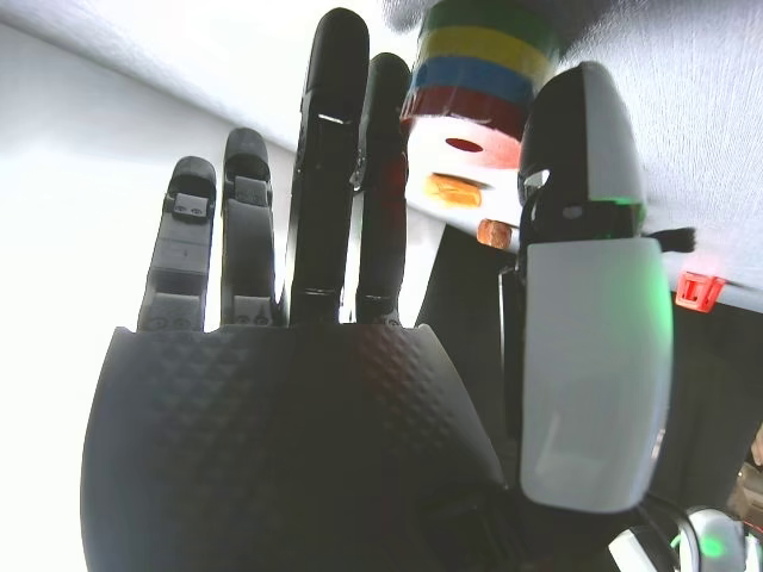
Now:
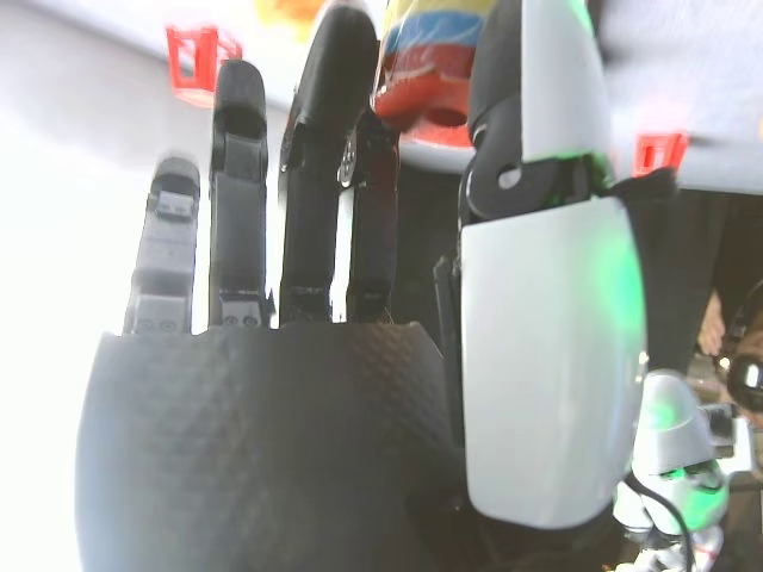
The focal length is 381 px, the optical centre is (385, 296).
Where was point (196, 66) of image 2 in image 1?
hidden
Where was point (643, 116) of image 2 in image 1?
[685, 264]
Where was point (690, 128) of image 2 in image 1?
[725, 275]
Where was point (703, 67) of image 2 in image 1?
[718, 253]
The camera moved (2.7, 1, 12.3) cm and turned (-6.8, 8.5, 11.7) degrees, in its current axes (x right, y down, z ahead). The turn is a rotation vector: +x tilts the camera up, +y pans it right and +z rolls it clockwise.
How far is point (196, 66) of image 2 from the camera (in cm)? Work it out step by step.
Same point in image 1: hidden, so can't triangulate
Depth ≈ 23.2 cm
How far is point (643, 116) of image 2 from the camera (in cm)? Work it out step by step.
Same point in image 1: (685, 264)
Lens distortion: too large to triangulate
Depth ≈ 31.5 cm
